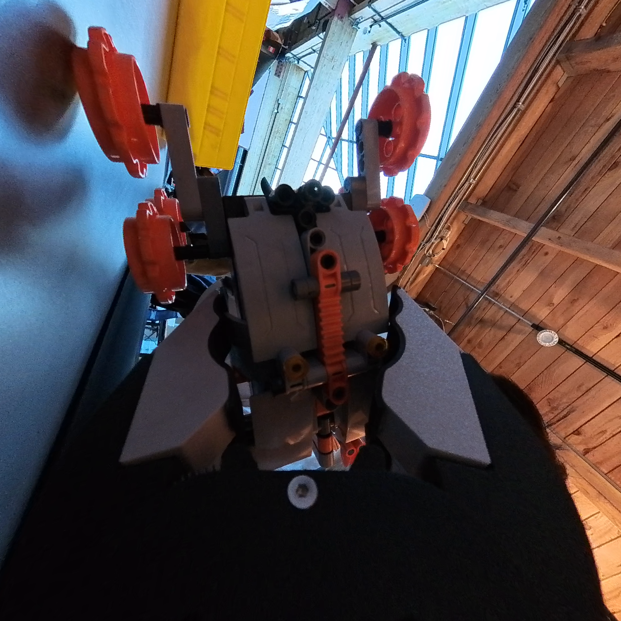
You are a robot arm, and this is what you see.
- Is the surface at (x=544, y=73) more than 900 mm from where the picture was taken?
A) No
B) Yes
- B
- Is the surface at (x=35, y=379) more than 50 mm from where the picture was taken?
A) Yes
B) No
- A
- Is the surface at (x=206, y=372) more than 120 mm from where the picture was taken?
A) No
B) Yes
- A
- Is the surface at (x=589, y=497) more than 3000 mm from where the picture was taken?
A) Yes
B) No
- B
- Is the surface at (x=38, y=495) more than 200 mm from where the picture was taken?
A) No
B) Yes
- A
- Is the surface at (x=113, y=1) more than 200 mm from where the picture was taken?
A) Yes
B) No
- B
